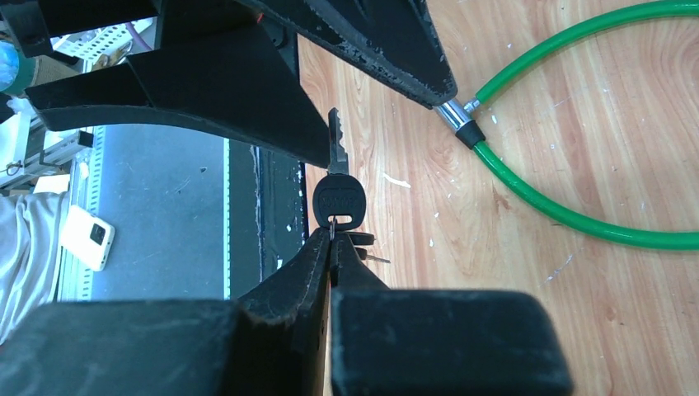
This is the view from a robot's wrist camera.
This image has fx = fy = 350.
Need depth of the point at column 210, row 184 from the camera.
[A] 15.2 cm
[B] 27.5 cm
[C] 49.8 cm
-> [C] 49.8 cm
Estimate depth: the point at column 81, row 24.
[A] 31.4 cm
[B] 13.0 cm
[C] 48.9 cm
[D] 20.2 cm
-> [B] 13.0 cm
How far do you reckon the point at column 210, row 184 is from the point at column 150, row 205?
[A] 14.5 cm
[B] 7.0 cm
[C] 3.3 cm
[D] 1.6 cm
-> [A] 14.5 cm
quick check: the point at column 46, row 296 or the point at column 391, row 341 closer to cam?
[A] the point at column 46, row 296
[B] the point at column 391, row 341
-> [B] the point at column 391, row 341
